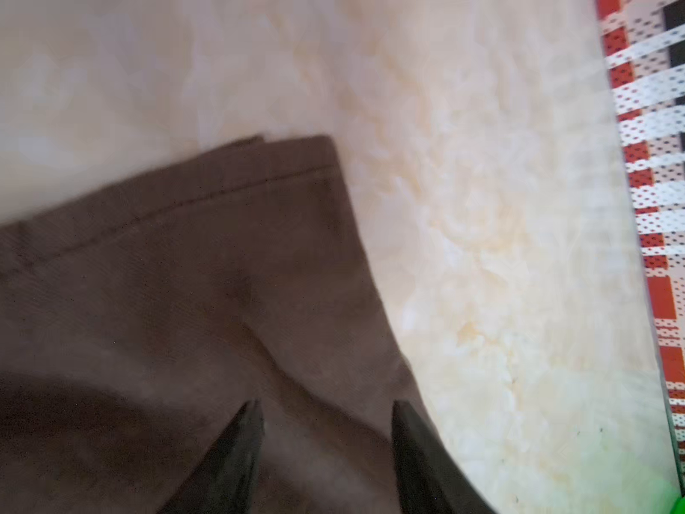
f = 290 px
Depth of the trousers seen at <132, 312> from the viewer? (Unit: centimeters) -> About 10.4 centimeters.
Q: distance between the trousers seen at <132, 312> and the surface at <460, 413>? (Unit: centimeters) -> Around 20.2 centimeters.
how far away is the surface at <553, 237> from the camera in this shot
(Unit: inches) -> It's roughly 9.5 inches from the lens.
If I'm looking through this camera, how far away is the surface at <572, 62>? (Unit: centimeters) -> Maybe 23.2 centimeters.
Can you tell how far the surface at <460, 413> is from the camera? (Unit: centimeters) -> Approximately 20.2 centimeters.
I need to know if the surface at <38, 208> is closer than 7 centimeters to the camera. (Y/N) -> N
